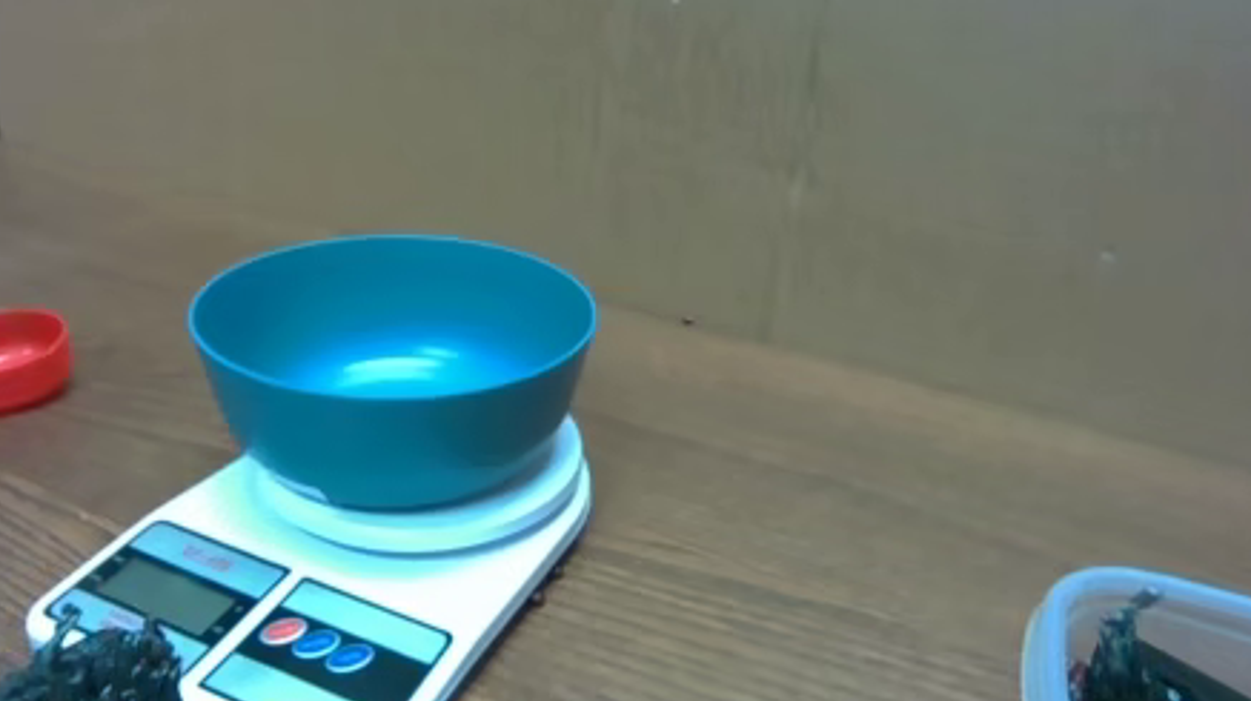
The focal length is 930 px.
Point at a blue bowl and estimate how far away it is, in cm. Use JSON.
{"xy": [390, 344], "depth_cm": 46.0}
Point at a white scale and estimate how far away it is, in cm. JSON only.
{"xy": [333, 610], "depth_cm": 34.0}
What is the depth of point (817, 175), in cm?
60.5
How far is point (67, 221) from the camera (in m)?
0.737
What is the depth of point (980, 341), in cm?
59.8
